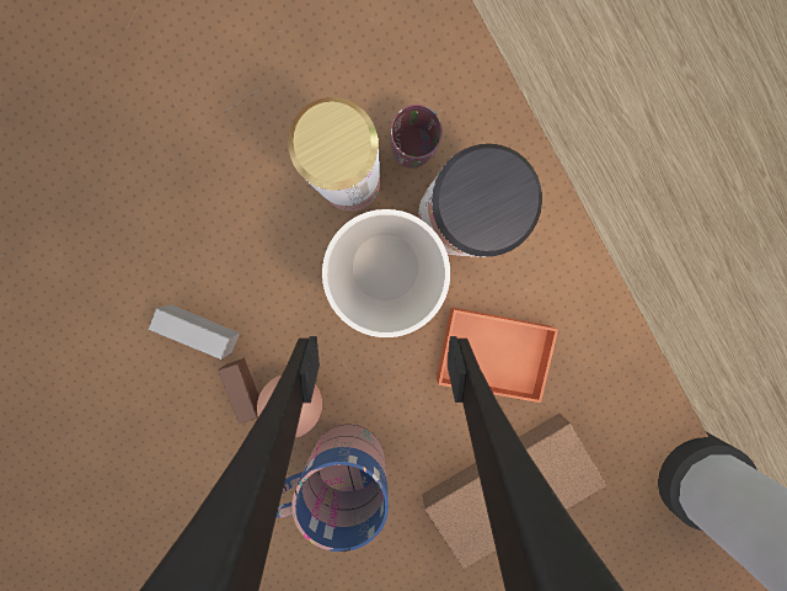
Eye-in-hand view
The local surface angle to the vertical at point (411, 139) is 90°.
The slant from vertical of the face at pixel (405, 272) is 90°.
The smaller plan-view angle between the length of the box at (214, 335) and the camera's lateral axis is 24°.
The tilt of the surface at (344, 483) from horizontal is 0°.
